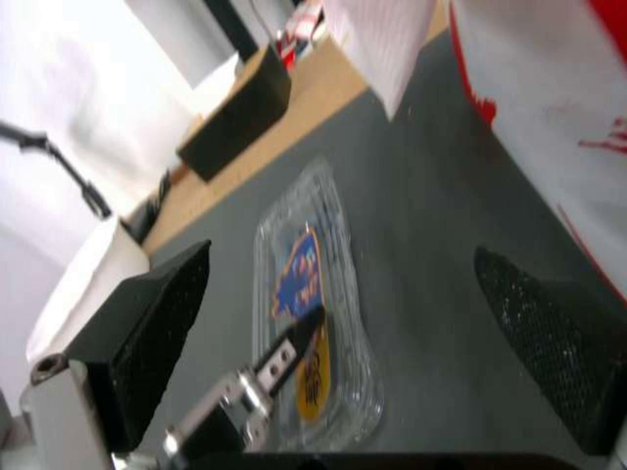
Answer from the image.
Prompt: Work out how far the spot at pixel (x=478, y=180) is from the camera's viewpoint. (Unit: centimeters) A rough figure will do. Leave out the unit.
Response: 25

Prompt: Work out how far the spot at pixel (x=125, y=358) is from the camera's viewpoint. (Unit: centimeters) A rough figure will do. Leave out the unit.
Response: 7

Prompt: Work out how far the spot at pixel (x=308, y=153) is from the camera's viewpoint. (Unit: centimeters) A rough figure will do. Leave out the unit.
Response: 45

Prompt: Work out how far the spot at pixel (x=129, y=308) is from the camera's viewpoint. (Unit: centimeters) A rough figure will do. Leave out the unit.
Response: 8

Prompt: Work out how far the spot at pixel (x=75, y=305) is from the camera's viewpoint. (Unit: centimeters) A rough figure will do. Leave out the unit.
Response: 49

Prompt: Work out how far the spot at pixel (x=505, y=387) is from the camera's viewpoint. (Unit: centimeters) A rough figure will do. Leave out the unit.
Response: 18

